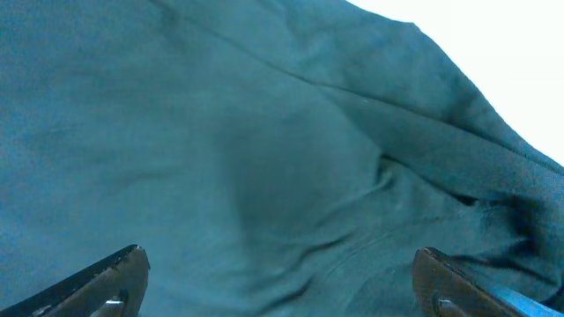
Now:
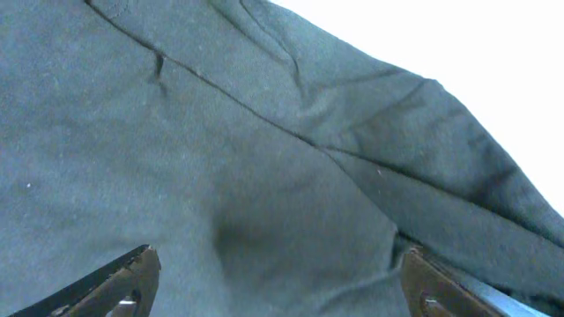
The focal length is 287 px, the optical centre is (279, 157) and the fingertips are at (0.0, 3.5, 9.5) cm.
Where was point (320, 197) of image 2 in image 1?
[315, 126]
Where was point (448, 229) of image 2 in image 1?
[423, 147]
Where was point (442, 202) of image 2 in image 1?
[418, 124]
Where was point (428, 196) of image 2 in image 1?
[408, 120]
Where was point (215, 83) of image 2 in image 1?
[220, 33]
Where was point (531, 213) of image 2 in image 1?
[491, 129]
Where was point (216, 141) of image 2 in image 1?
[222, 82]
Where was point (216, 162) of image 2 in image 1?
[223, 100]
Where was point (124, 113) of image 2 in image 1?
[139, 62]
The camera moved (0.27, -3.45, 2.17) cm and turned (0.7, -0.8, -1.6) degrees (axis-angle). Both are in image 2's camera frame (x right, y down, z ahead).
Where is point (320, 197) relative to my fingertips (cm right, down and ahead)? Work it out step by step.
Same point in image 1: (315, 126)
Lens distortion: small
With the camera's turn undone = (315, 126) rotated by (-0.7, 0.8, 1.6) degrees = (320, 131)
Parallax in y = 131 - 197 = -66 px
Pixels from centre = 131 - 157 = -26 px
Depth = (focal length * move down - pixels from centre * move ahead) / parallax = (287 * (-3.45) - (-26) * 2.17) / (-66) = (-990.15 - (-56.42)) / (-66) = -933.73 / (-66) = 14.1 cm
Right of the camera = (x - centre x) * depth / focal length = (320 - 279) * 14.1 / 287 = 2.0 cm
Down from the camera = (y - centre y) * depth / focal length = (197 - 157) * 14.1 / 287 = 2.0 cm
From the fingertips = (right, down, depth) - fingertips = (2.0, 2.0, 14.1) - (0.0, 3.5, 9.5) = (2.0, -1.5, 4.6) cm
Is that point where the fingertips would close? no
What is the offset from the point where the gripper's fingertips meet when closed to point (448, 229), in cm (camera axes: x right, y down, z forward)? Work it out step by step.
Same point in image 1: (423, 147)
Lens distortion: small
With the camera's turn undone = (423, 147) rotated by (-0.7, 0.8, 1.6) degrees = (428, 155)
Parallax in y = 155 - 229 = -74 px
Pixels from centre = 155 - 157 = -2 px
Depth = (focal length * move down - pixels from centre * move ahead) / parallax = (287 * (-3.45) - (-2) * 2.17) / (-74) = (-990.15 - (-4.34)) / (-74) = -985.81 / (-74) = 13.3 cm
Right of the camera = (x - centre x) * depth / focal length = (448 - 279) * 13.3 / 287 = 7.8 cm
Down from the camera = (y - centre y) * depth / focal length = (229 - 157) * 13.3 / 287 = 3.3 cm
From the fingertips = (right, down, depth) - fingertips = (7.8, 3.3, 13.3) - (0.0, 3.5, 9.5) = (7.8, -0.2, 3.8) cm
Is that point where the fingertips would close? no
